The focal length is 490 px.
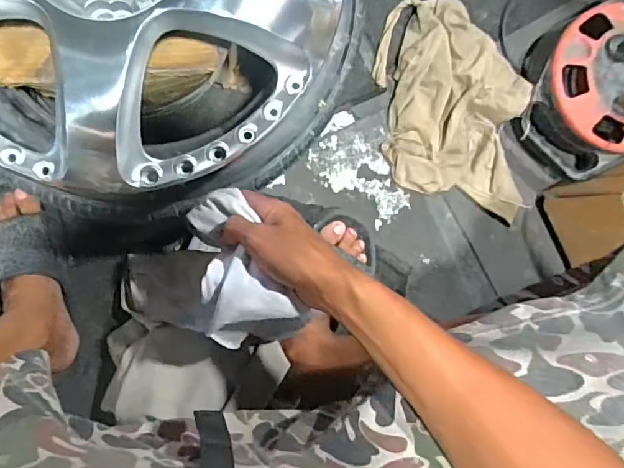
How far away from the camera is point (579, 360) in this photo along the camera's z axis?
1.358ft

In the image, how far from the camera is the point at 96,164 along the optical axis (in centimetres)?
50.6

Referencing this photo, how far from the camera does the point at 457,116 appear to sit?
0.726 m

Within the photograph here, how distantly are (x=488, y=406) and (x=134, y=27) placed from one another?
1.270 ft

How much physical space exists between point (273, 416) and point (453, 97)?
493 millimetres

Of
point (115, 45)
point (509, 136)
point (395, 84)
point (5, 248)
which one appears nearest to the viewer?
point (115, 45)

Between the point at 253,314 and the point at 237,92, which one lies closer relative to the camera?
the point at 253,314

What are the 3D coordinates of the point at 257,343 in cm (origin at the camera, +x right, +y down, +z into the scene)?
(-6.9, 12.9, 60.7)

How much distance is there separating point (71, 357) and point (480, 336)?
18.25 inches

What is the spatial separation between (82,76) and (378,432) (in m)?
0.373

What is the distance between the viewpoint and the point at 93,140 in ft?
1.651

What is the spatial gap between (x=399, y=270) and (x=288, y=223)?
340mm

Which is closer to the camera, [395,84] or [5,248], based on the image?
[5,248]

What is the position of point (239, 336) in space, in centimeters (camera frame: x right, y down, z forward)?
(-7.6, 10.1, 50.7)

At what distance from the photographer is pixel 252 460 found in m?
0.367

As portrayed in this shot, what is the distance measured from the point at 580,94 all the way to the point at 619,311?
410mm

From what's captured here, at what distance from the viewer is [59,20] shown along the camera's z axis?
0.375 meters

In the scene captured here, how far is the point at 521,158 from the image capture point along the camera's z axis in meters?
0.803

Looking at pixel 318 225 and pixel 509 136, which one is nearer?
pixel 318 225

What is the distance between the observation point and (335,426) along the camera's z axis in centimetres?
39.9

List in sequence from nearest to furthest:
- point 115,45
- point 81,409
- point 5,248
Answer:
point 115,45 → point 5,248 → point 81,409

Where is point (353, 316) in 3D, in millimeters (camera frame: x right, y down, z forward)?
(29, 62, 406)

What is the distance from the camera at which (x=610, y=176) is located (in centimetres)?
72.4
